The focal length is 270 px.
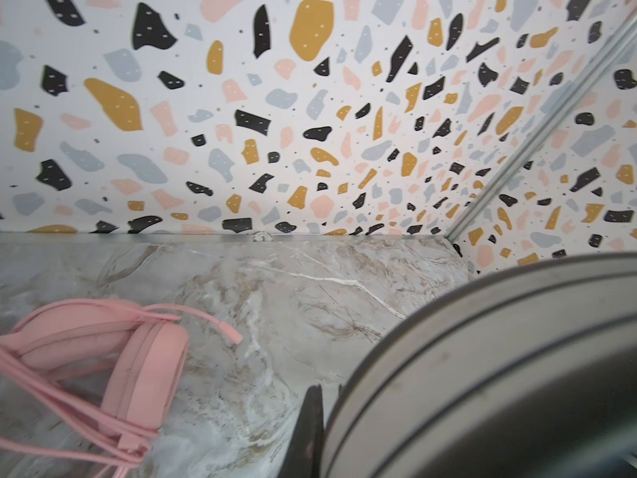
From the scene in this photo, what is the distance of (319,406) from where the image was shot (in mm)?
80

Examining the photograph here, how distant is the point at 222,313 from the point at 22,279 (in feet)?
0.770

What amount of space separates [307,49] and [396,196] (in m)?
0.372

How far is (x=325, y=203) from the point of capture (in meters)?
0.581

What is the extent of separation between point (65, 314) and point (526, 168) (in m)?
0.917

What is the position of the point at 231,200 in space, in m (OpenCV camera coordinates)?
(-0.154, -0.063, 0.493)

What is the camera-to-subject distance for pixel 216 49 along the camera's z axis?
337 mm

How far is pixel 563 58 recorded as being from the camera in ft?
1.722

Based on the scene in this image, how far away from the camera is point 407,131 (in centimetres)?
52.2

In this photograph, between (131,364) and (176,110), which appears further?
(176,110)

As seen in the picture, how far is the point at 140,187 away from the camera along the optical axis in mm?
420

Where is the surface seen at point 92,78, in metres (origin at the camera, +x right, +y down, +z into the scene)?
(-0.247, -0.164, 0.318)

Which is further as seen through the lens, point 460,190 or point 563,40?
point 460,190

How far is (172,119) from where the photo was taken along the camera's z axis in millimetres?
373

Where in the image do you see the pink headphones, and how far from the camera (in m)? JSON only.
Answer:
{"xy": [131, 369], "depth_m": 0.240}

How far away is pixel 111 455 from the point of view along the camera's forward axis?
0.238 m

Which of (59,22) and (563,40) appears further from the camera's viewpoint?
(563,40)

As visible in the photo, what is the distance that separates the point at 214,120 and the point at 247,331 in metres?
0.286
